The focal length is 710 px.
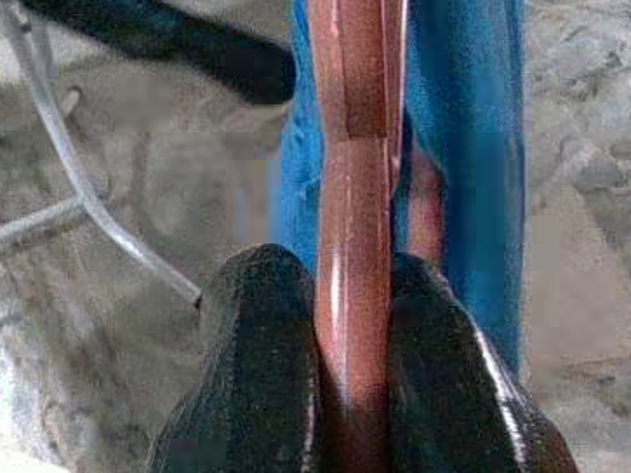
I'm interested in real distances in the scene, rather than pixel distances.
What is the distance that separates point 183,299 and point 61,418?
228mm

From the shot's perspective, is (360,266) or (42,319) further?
(42,319)

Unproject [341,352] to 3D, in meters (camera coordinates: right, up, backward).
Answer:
(0.003, -0.012, -0.070)

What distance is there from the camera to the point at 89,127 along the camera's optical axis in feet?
3.993

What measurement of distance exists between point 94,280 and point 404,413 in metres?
1.012

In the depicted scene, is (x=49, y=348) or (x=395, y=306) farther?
(x=49, y=348)

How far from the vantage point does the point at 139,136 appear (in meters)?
1.203

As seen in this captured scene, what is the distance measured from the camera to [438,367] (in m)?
0.066

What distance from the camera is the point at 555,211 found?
3.692 ft

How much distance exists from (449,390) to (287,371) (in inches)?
0.59

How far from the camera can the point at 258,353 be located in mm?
68

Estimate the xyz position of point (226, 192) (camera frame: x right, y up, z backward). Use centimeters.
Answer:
(-14.2, 6.9, -112.1)

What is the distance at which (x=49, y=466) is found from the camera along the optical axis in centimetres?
84.5

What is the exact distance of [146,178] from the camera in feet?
3.729

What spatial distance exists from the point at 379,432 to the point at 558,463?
1.6cm

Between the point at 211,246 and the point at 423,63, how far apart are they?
954 millimetres

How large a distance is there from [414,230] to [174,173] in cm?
106.6

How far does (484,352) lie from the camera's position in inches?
2.71

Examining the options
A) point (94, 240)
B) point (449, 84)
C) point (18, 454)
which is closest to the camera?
point (449, 84)

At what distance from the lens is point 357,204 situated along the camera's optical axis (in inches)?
3.00

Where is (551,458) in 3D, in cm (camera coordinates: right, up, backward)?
(2.0, -1.9, -6.1)

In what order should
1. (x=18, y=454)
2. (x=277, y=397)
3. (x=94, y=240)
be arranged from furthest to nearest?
(x=94, y=240) > (x=18, y=454) > (x=277, y=397)

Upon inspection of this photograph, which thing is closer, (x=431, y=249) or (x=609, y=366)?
(x=431, y=249)
